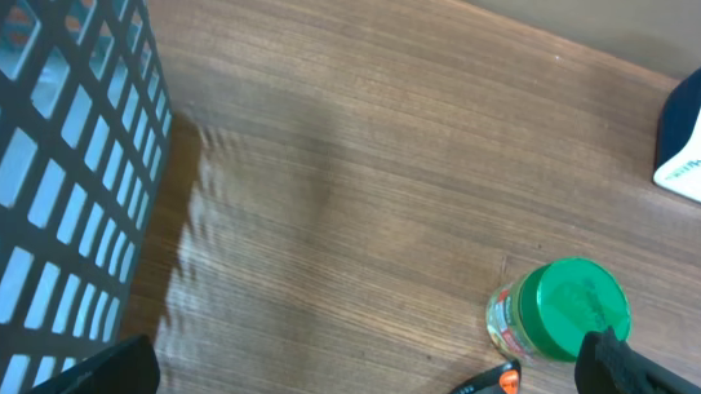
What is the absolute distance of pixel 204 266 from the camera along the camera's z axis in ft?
1.084

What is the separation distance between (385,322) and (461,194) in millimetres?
136

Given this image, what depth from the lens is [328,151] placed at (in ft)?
1.256

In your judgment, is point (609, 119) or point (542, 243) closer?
point (542, 243)

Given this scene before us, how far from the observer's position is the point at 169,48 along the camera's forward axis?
0.410 m

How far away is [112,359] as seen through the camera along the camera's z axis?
0.081 meters

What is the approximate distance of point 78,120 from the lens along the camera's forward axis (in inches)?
7.45

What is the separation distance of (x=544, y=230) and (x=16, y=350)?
14.68 inches

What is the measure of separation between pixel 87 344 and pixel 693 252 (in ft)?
1.635

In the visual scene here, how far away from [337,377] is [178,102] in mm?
275

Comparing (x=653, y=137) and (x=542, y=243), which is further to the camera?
(x=653, y=137)

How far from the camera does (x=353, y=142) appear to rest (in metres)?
0.389

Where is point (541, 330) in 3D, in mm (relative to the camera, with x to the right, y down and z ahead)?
(121, 84, 256)

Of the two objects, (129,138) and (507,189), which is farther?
(507,189)

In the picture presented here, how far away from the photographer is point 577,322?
0.257 m

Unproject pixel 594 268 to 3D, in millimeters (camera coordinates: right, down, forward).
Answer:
(164, 48, 272)

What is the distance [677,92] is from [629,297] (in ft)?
0.754

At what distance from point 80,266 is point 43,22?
11.5cm

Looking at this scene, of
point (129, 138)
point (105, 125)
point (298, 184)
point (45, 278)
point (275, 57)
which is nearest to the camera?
point (45, 278)

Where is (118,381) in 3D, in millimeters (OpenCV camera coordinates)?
(-45, 36, 82)

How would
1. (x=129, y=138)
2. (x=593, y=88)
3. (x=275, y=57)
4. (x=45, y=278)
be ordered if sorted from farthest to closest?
(x=593, y=88)
(x=275, y=57)
(x=129, y=138)
(x=45, y=278)

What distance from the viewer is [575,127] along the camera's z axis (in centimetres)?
42.6

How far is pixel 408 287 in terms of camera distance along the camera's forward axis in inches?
13.40
